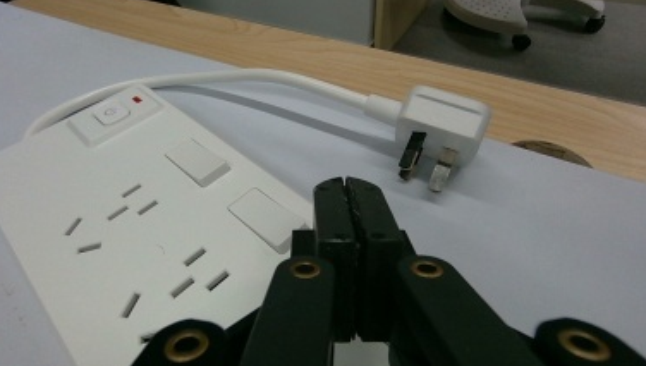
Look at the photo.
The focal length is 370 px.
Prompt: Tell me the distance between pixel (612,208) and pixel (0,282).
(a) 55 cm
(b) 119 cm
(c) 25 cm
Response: (c)

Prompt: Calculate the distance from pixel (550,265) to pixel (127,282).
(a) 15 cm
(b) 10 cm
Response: (a)

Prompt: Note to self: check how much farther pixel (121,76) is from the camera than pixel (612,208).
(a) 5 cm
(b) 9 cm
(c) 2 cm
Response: (b)

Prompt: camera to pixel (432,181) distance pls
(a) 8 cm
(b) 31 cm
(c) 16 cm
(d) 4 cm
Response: (c)

